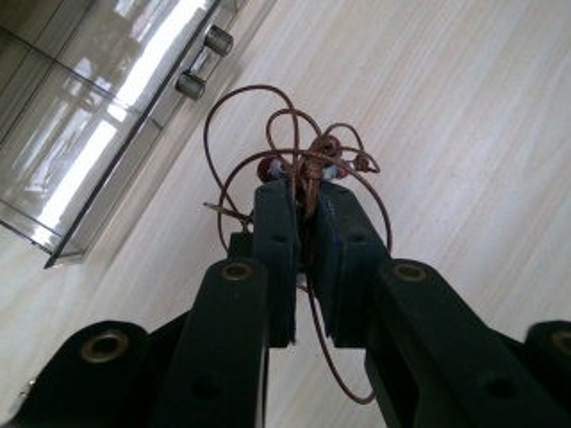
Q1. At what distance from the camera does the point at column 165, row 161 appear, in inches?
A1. 7.6 in

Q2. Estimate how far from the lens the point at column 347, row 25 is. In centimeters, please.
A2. 19.7 cm

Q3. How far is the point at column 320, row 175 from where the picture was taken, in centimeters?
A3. 10.9 cm

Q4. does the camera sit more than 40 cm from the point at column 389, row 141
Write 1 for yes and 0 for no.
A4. 0

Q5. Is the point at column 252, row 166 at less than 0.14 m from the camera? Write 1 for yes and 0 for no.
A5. 0

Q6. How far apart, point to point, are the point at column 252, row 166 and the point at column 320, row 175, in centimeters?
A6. 8.8 cm

